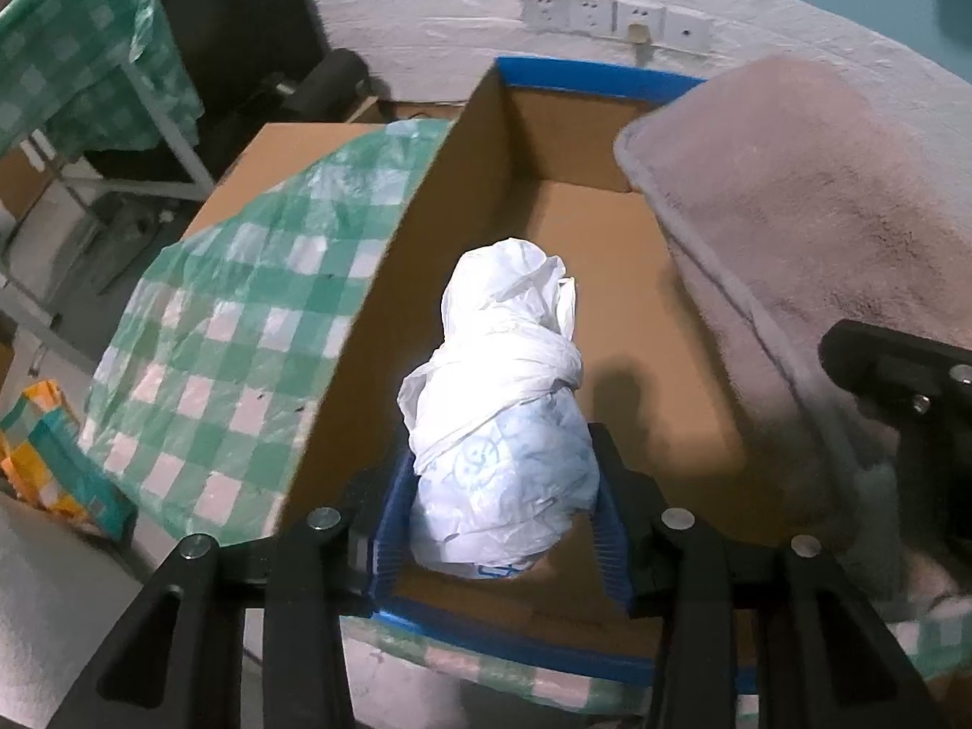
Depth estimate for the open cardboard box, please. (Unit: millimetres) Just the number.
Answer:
189
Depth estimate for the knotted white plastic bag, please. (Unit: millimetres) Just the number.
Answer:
92
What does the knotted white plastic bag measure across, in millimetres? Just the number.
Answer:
42
